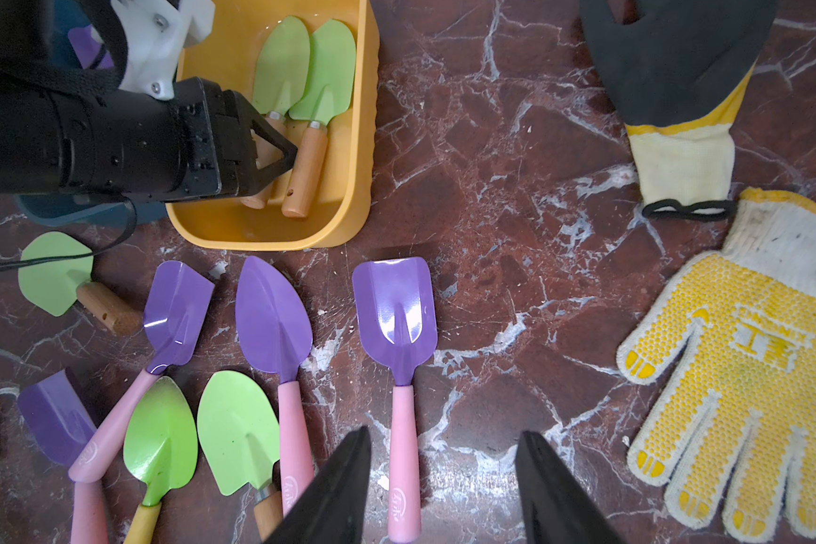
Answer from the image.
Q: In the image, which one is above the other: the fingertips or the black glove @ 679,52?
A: The black glove @ 679,52
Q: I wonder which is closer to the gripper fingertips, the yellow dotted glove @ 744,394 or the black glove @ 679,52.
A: The yellow dotted glove
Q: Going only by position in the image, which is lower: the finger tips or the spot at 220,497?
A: The spot at 220,497
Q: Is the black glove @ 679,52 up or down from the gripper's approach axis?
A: Up
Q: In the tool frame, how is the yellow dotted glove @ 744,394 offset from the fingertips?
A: Right by 0.222 m, down by 0.097 m, forward by 0.108 m
